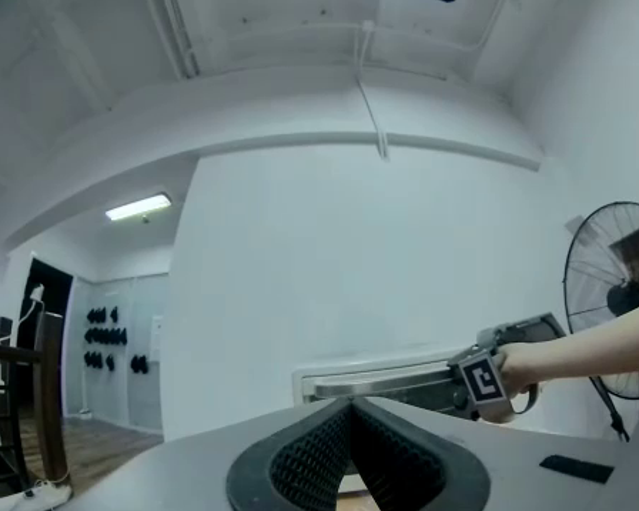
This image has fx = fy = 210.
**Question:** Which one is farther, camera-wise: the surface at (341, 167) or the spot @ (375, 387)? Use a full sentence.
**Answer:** Of the surface at (341, 167) and the spot @ (375, 387), the one with the larger depth is the surface at (341, 167).

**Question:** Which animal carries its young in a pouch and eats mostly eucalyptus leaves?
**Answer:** The koala carries its young in a pouch and eats mostly eucalyptus leaves.

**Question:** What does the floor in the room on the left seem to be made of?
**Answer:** Wood or wood-look planks

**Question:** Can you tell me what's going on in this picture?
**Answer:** A wide-angle view from a gripper shows a white-walled room where a person's arm reaches in from the right holding a device with a black-and-white square marker, with a fan behind it and a doorway to another room on the left.

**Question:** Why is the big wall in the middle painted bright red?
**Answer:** The big wall in the middle is actually white, not red.

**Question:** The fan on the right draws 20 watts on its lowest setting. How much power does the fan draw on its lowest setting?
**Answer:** It draws 20 watts on its lowest setting.

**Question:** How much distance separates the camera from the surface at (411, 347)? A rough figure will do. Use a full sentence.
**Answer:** The distance from the camera to the surface at (411, 347) is 695mm.

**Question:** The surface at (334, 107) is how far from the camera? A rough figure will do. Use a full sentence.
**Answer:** From the viewpoint of this photo, the surface at (334, 107) is 1252mm away.

